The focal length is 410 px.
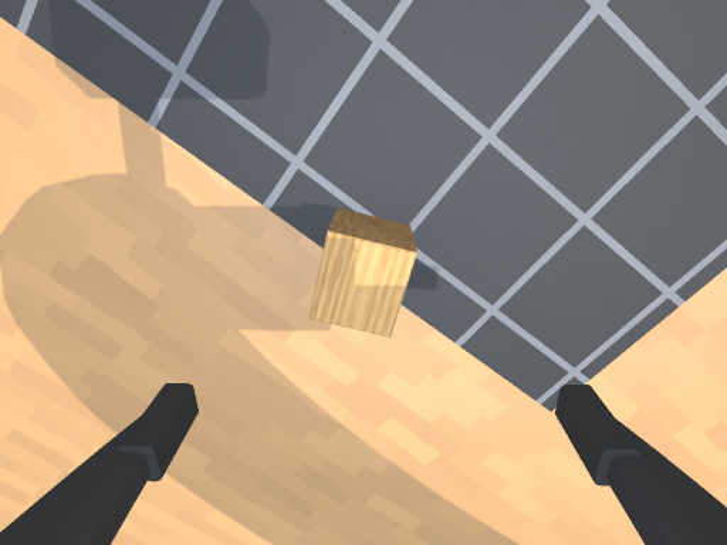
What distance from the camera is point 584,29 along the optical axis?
0.510ft

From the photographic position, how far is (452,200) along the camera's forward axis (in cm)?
18.2

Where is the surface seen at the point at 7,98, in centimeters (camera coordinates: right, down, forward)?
(-15.1, -7.4, 17.4)

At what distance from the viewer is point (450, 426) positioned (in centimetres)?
23.1

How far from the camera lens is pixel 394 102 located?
0.168 meters

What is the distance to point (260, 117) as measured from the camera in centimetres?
17.2

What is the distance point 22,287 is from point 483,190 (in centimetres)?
23.2

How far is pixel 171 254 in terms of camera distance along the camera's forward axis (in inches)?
7.79

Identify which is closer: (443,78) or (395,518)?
(443,78)

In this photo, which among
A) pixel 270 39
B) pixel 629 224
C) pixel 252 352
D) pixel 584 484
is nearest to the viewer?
pixel 270 39

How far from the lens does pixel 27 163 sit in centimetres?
18.4

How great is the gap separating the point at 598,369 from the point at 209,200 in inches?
8.28

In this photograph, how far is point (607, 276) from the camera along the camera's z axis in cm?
19.2

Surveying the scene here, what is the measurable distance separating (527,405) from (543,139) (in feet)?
0.454

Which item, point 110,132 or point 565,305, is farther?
point 565,305

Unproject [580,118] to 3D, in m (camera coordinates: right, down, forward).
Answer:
(0.088, -0.063, 0.167)

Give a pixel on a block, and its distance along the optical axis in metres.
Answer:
(364, 273), 0.155 metres

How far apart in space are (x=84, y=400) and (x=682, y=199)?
320 millimetres
